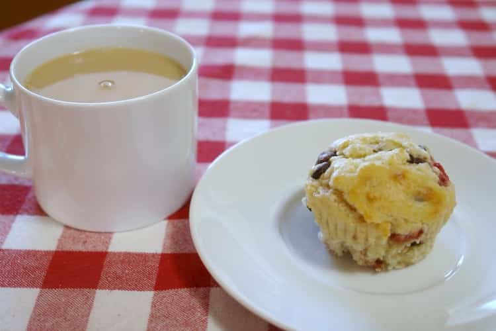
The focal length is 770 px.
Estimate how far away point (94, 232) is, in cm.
35.7
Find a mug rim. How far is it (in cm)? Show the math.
Location: (106, 102)
Edge pixels: (10, 72), (196, 59)
Size in pixels = √((196 - 10)² + (72 - 59)²) = 186 px
Real size ≈ 8.4 cm
Depth = focal length · real size / size in pixels = 770 · 8.4 / 186 = 34.8 cm
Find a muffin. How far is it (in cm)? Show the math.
Location: (379, 198)
Edge pixels: (309, 173), (445, 222)
Size in pixels = √((445 - 309)² + (222 - 173)²) = 145 px
Real size ≈ 6.2 cm
Depth = focal length · real size / size in pixels = 770 · 6.2 / 145 = 32.9 cm
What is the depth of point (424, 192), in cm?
32.5
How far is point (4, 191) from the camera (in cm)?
38.4
